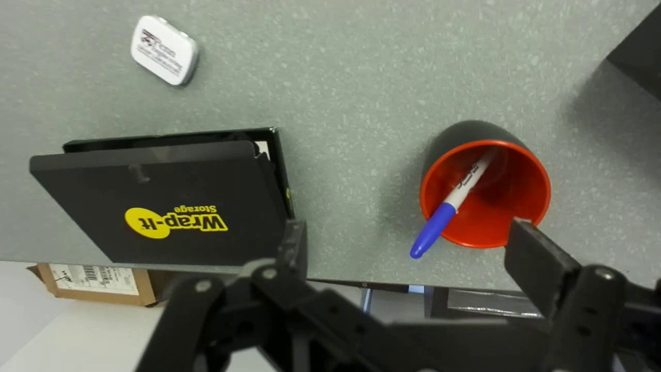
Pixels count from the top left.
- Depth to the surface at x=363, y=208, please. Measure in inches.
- 15.9 in
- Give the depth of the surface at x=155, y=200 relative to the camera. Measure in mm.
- 391 mm
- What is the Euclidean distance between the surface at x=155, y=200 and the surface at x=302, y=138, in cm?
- 16.5 cm
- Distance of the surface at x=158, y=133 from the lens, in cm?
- 41.9 cm
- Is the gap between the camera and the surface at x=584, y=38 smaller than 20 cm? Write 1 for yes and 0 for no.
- 0
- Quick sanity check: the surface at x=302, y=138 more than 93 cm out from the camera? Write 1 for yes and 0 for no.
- 0
